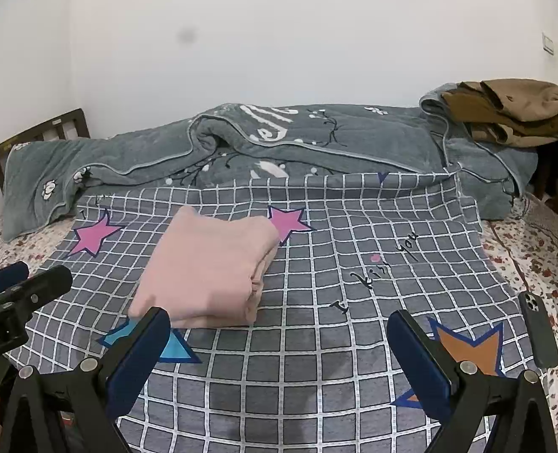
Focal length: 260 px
farther from viewpoint point (193,265) vs point (214,22) = point (214,22)
farther from viewpoint point (453,99) vs point (351,93) = point (351,93)
farther from viewpoint point (358,399) vs point (375,335) = point (375,335)
point-to-point distance point (214,22)–point (193,265) = 91.3 cm
